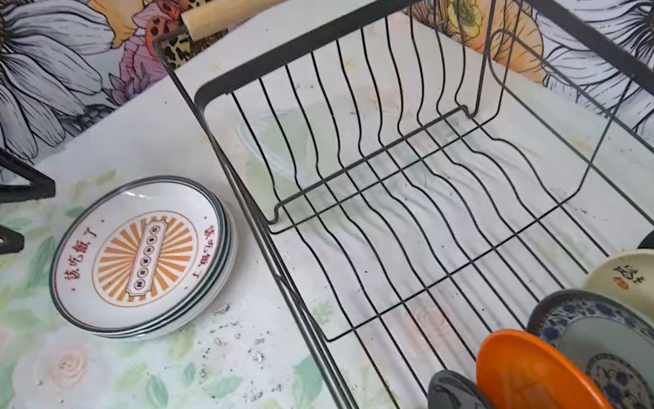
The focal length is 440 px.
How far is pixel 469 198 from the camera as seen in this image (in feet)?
1.57

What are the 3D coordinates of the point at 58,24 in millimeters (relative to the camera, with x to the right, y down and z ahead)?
(-342, -208, 687)

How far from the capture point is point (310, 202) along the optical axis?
523 millimetres

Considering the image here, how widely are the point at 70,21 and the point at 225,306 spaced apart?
1.495 ft

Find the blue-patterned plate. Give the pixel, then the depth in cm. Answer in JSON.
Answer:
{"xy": [634, 404], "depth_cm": 25.1}

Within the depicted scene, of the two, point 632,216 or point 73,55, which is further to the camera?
point 73,55

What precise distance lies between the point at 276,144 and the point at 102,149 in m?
0.24

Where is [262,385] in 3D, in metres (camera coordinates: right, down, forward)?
(-0.059, 0.160, 0.402)

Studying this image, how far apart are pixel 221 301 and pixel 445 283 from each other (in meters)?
0.23

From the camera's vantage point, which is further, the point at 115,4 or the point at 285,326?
the point at 115,4

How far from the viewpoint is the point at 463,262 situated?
0.43 metres

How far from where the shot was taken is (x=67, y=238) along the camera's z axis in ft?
1.67

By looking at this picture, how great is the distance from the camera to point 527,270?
0.41 m

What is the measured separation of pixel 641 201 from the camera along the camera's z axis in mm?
430

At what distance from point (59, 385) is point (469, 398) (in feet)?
1.36

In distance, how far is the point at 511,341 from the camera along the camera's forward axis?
26.5 centimetres

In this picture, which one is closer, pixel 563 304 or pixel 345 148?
pixel 563 304

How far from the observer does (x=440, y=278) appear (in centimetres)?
42.7
